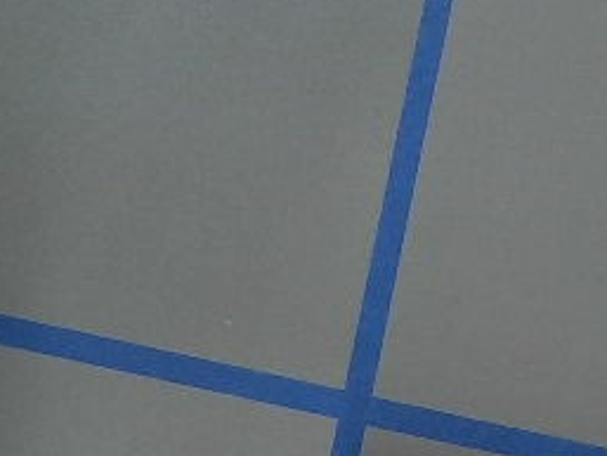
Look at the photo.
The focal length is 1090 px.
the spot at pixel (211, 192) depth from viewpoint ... 15.0 inches
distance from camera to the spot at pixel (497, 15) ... 15.9 inches
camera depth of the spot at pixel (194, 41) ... 15.0 inches
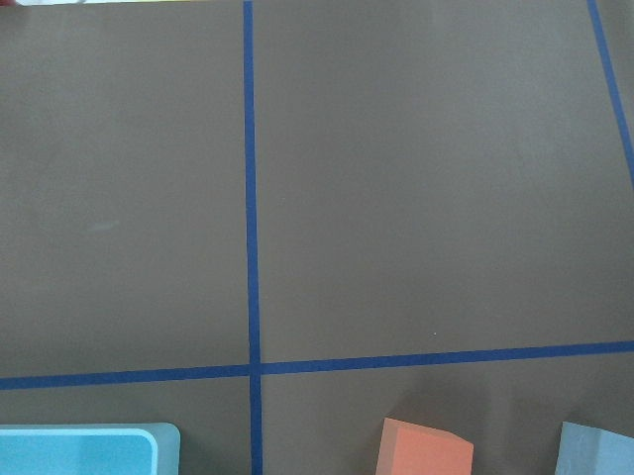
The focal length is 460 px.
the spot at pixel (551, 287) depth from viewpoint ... 17.7 inches
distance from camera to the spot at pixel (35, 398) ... 16.0 inches
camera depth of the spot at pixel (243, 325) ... 16.9 inches
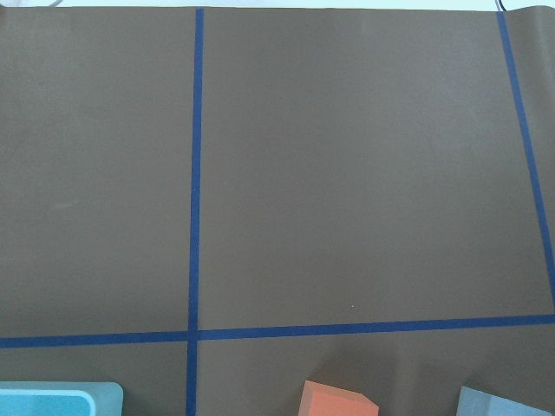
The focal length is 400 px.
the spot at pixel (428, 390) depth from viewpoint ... 16.5 inches
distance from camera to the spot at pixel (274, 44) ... 19.8 inches
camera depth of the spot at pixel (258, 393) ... 16.0 inches
